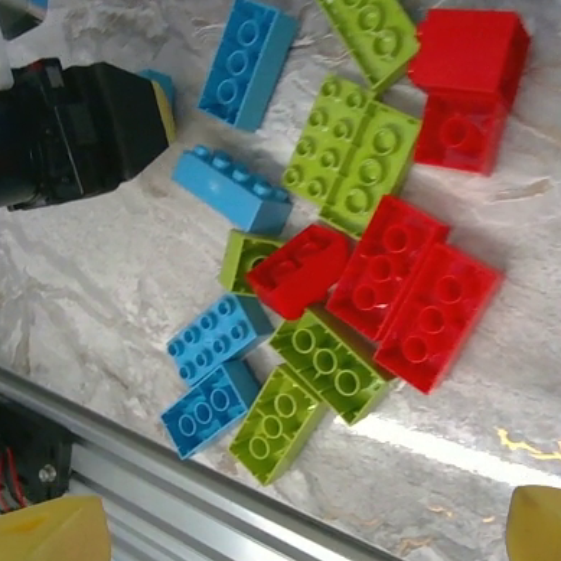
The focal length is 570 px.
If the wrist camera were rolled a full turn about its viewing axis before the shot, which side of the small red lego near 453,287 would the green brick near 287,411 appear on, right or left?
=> Left
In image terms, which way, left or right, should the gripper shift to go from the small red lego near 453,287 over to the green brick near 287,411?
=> Left
